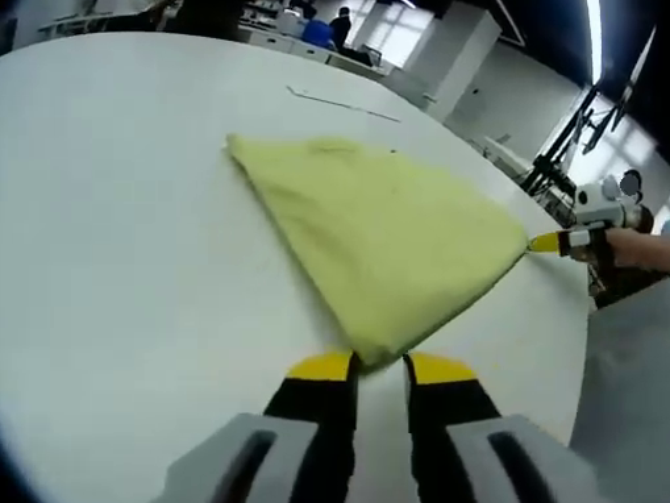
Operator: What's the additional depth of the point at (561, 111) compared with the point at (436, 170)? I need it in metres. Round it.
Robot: 2.6 m, approximately.
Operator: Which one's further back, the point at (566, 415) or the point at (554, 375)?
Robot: The point at (554, 375) is deeper.
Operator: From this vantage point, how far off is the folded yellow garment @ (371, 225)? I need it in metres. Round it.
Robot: Approximately 0.2 m.
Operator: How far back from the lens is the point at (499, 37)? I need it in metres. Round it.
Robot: Looks like 3.3 m.
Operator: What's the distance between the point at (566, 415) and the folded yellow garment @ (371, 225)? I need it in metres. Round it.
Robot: About 0.2 m apart.
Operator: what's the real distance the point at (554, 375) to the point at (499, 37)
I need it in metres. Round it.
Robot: Around 5.9 m, point to point.
